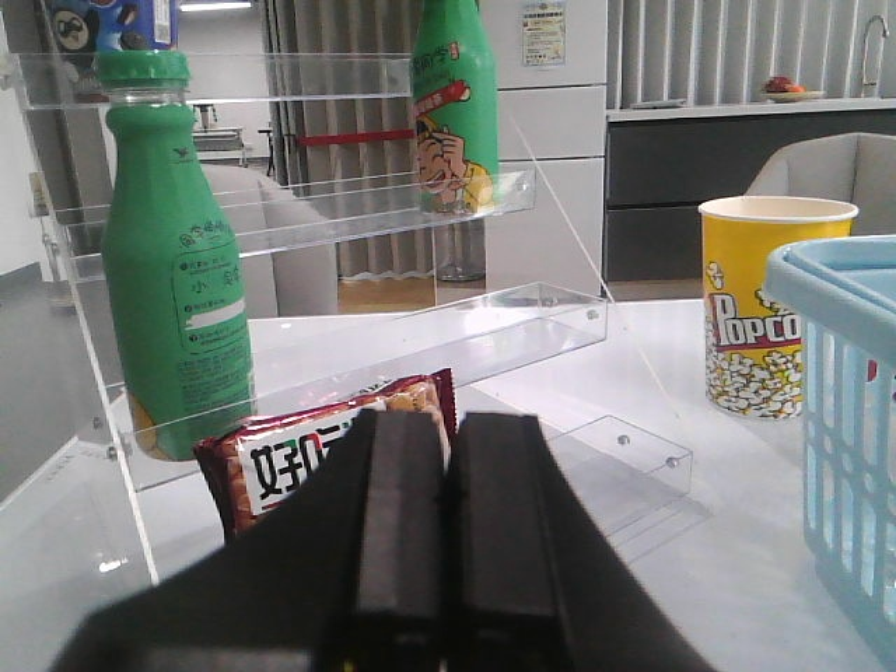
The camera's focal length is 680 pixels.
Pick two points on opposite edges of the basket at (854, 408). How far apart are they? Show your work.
Physical size ≈ 19.3 cm
Edge pixels: (830, 240), (830, 583)
Size in the image = 583 − 240 = 343 px
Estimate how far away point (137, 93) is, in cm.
32.3
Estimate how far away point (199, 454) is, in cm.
32.9
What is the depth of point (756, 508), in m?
0.472
